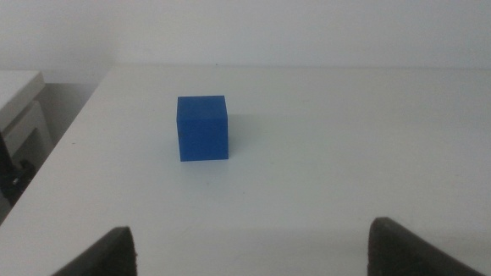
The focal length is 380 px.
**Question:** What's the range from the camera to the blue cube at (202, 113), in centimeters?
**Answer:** 38.0 cm

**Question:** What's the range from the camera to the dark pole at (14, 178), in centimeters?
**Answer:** 44.9 cm

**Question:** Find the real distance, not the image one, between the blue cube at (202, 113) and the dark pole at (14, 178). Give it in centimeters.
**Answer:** 24.6 cm

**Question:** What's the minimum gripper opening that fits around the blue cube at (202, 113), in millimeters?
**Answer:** 48 mm

